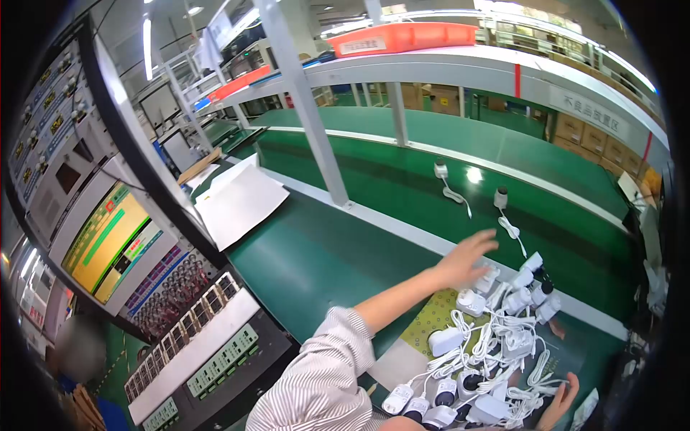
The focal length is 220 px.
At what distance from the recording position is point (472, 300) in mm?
388

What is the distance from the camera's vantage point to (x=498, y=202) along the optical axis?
0.597m

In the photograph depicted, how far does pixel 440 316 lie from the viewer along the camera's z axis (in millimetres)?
430

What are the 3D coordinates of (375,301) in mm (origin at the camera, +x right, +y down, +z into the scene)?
(67, 166, 399)

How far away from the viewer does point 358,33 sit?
33.7 centimetres

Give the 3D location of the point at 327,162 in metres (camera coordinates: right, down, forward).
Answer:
(-0.040, -0.160, 0.654)

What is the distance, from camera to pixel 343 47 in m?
0.419

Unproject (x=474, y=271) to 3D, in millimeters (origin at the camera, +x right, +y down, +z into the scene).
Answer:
(310, 130, 431)

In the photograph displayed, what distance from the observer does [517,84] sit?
0.200m

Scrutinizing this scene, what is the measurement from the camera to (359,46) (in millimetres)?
380

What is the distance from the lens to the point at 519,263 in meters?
0.443

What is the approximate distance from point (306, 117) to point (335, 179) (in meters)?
0.229

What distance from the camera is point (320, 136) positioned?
58.7cm
